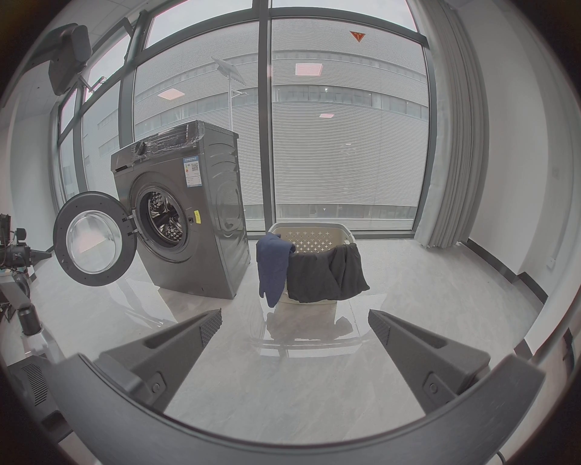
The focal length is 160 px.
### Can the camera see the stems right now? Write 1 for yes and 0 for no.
0

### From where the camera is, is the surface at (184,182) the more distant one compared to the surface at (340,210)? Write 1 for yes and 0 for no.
0

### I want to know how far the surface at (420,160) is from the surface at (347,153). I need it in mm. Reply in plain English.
755 mm or so.

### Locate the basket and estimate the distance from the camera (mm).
(311,239), 854 mm

